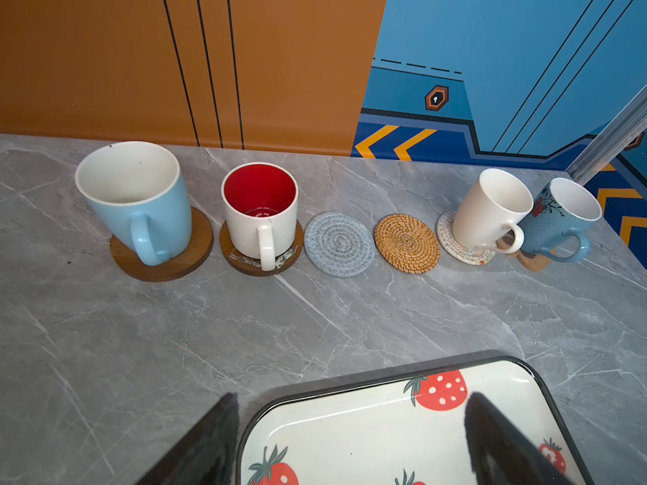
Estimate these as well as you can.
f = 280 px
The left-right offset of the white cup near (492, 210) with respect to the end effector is 0.19 metres to the right.
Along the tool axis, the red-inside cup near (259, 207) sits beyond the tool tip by 0.30 metres.
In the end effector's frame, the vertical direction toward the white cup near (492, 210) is down.
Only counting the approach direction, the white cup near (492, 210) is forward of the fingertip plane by 0.30 metres.
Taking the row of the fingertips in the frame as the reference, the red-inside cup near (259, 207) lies above it.
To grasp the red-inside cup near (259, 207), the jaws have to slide left.
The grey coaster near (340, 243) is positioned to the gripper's left.
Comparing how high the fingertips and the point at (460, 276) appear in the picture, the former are lower.
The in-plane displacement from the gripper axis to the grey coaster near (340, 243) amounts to 0.02 metres to the left and 0.09 metres down.
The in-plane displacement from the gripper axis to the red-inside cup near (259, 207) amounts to 0.12 metres to the left and 0.04 metres down.
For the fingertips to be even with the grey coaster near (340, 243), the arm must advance 0.31 metres.
